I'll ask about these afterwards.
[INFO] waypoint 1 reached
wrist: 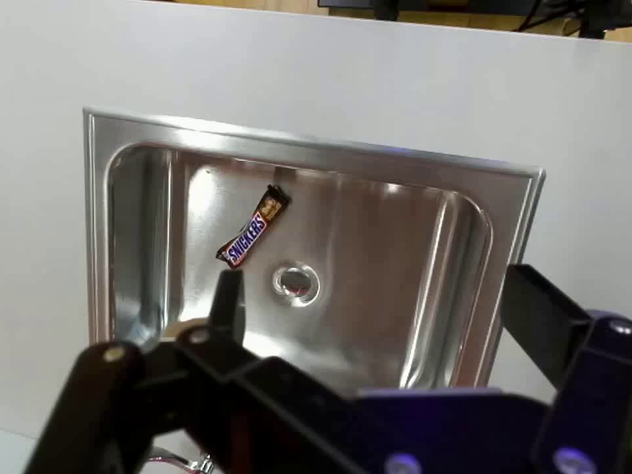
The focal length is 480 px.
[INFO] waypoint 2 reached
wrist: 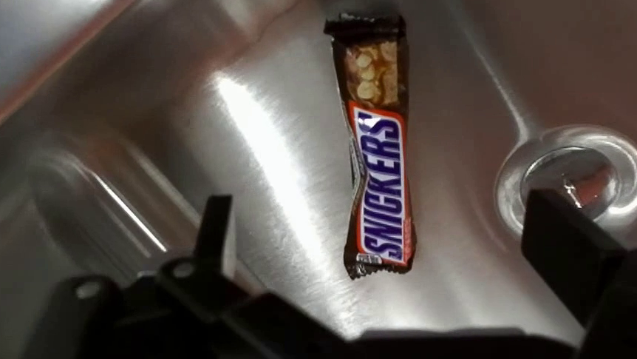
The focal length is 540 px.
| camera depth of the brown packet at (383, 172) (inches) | 10 |
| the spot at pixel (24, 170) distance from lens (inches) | 9 |
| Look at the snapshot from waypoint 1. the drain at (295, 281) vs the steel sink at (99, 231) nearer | steel sink |
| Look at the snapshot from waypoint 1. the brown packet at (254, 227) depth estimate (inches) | 25 |
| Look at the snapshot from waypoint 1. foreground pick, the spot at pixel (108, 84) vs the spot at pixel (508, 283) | spot at pixel (508, 283) |
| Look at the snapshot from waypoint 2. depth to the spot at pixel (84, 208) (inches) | 10 |
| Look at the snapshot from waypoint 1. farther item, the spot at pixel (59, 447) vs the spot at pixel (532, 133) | spot at pixel (532, 133) |
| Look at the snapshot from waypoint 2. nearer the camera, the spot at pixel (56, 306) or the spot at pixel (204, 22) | spot at pixel (56, 306) |
